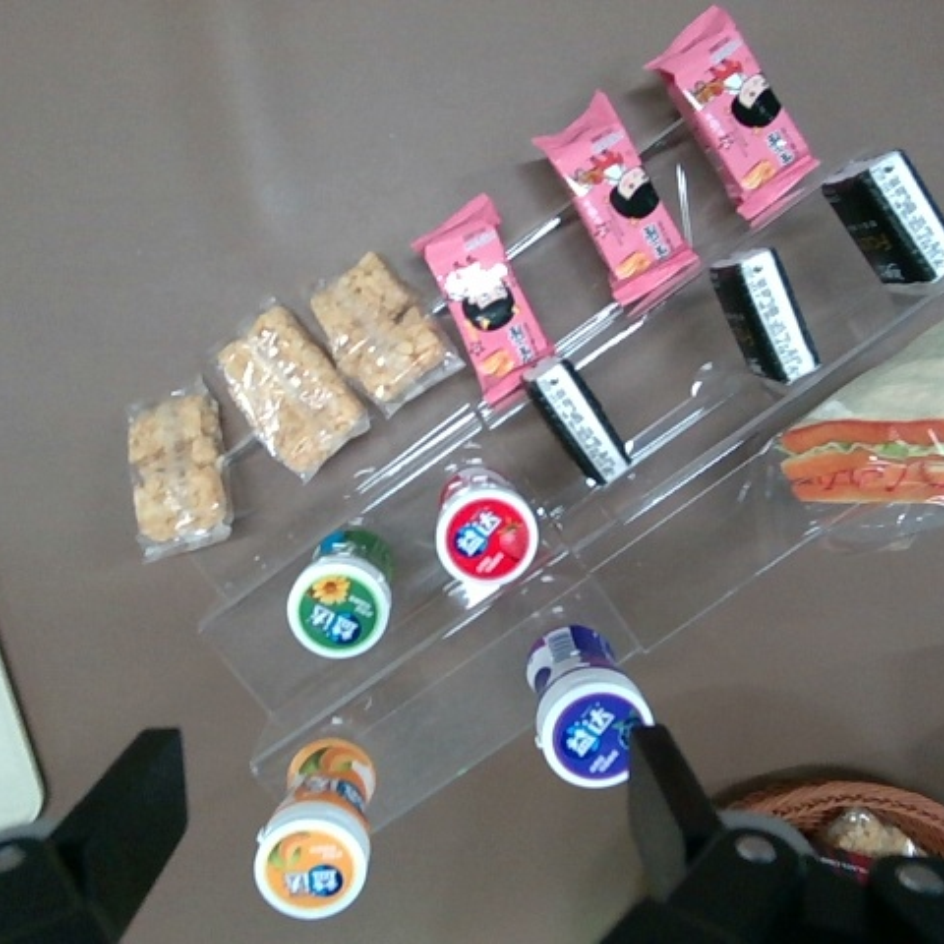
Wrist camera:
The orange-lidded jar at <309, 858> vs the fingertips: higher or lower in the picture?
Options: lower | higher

lower

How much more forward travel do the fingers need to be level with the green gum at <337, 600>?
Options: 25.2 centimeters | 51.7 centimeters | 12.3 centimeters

25.2 centimeters

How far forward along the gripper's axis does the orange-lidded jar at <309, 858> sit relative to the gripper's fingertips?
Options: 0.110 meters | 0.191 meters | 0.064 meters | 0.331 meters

0.191 meters

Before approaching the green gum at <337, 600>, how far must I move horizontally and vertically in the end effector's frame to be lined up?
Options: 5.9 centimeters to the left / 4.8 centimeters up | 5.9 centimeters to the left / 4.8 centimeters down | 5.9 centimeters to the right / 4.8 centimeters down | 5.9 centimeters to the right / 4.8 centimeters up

5.9 centimeters to the left / 4.8 centimeters down

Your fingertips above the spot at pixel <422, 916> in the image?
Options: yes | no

yes

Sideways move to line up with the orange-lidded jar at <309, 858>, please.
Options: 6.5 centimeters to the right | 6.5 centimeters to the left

6.5 centimeters to the left

